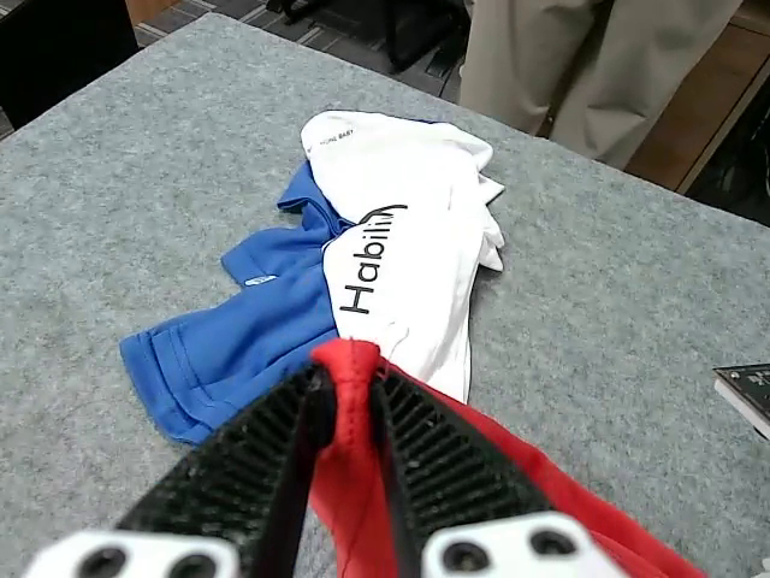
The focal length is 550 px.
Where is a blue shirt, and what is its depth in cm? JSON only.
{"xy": [205, 364], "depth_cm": 33.8}
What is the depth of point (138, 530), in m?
0.078
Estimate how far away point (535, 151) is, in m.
0.490
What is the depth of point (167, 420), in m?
0.322
